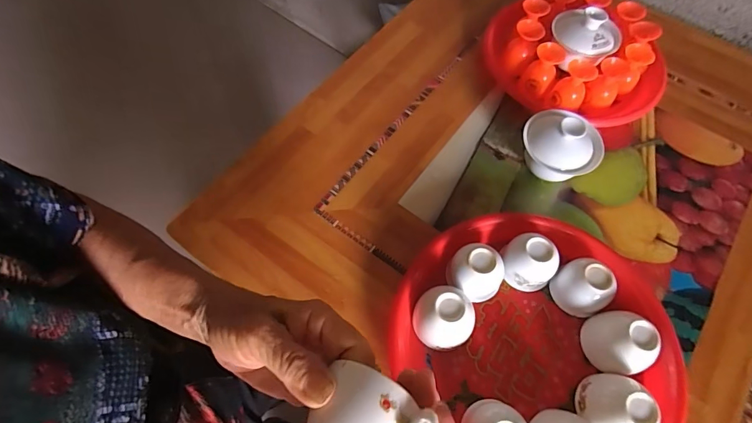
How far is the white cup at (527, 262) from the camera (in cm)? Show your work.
Endpoints: (530, 232), (530, 292)
Physical size ≈ 5.9 cm
Size in the image = 292 - 232 = 60 px
Focal length ≈ 410 px
Distance from the camera = focal length · physical size / size in the image = 410 · 5.9 / 60 = 40.3 cm
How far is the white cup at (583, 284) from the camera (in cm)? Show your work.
Endpoints: (561, 309), (605, 265)
Physical size ≈ 6.0 cm
Size in the image = √((605 - 561)² + (309 - 265)²) = 62 px
Distance from the camera = focal length · physical size / size in the image = 410 · 6.0 / 62 = 39.7 cm
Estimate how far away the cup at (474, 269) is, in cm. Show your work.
Endpoints: (475, 243), (474, 303)
Physical size ≈ 5.9 cm
Size in the image = √((475 - 474)² + (303 - 243)²) = 60 px
Distance from the camera = focal length · physical size / size in the image = 410 · 5.9 / 60 = 40.3 cm
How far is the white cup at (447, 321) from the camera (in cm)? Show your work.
Endpoints: (443, 285), (443, 350)
Physical size ≈ 5.9 cm
Size in the image = 350 - 285 = 65 px
Distance from the camera = focal length · physical size / size in the image = 410 · 5.9 / 65 = 37.2 cm
